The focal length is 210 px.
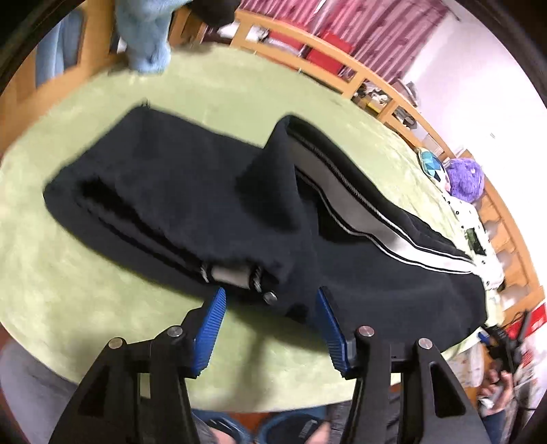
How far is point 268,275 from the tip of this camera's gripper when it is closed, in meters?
0.021

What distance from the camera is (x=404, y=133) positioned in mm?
1064

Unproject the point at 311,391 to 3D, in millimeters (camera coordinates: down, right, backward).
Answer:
(146, 39, -157)

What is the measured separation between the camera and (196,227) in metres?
0.163

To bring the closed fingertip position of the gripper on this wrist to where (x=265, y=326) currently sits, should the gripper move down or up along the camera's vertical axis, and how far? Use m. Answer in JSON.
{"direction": "down", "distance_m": 0.042}

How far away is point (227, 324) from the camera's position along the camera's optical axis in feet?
0.521

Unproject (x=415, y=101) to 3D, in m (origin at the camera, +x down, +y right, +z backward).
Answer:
(-1.503, 1.613, -1.541)

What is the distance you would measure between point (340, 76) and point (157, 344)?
2.562 m

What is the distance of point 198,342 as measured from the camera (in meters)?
0.070

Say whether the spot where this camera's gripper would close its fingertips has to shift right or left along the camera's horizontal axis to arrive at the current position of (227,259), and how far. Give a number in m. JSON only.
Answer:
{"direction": "left", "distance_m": 0.031}

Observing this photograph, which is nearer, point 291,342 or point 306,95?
point 291,342

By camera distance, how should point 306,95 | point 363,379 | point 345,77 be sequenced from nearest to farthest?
point 363,379
point 306,95
point 345,77

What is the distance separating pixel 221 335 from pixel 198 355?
0.307 ft

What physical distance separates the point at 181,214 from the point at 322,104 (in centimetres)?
77.5

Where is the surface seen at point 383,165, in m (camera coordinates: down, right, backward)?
(-0.233, 0.368, -0.582)

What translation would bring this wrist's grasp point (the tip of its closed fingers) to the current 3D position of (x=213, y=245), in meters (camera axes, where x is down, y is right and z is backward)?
(-0.029, -0.043, -0.027)

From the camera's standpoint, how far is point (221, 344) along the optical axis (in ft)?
0.488

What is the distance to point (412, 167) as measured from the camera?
0.831m

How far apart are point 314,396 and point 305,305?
101mm

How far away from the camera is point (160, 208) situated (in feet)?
0.519

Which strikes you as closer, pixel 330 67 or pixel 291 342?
pixel 291 342

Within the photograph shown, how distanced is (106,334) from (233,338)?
0.102 metres

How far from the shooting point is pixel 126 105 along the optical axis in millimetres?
256

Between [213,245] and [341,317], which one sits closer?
[341,317]

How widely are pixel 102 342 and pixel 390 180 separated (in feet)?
2.263

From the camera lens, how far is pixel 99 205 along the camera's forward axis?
0.141 meters

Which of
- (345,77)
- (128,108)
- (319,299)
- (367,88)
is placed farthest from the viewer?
(345,77)
